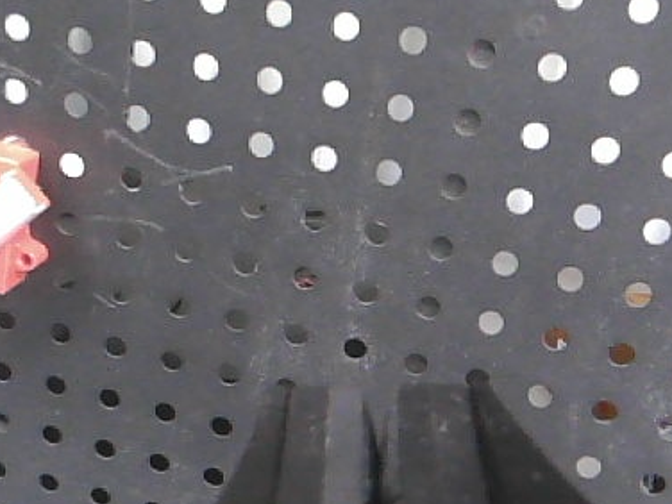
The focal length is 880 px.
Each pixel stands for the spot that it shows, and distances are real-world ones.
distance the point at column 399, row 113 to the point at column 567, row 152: 4cm
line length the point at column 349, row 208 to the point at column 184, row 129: 5cm
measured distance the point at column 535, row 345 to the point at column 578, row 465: 3cm
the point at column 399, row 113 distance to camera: 21cm
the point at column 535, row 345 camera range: 22cm
